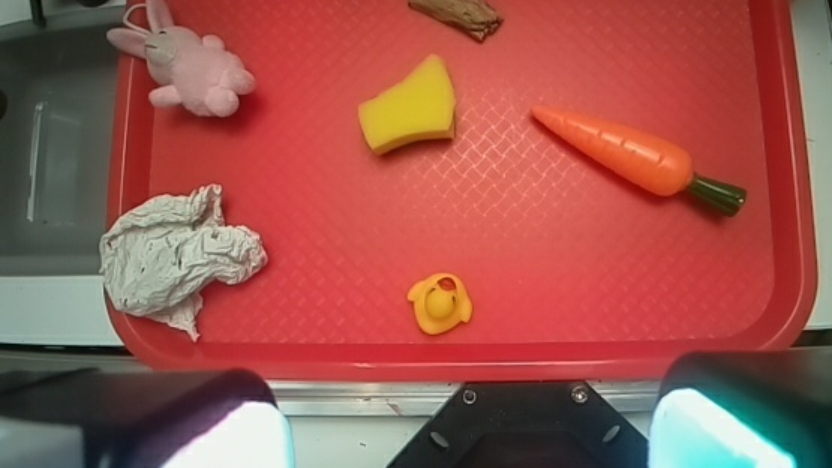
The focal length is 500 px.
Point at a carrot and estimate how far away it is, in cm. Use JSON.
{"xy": [619, 153], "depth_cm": 30.5}
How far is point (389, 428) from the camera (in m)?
0.32
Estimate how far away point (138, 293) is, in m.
0.30
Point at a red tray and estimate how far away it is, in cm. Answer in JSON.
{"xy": [450, 350], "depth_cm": 31.0}
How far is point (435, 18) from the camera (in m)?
0.34
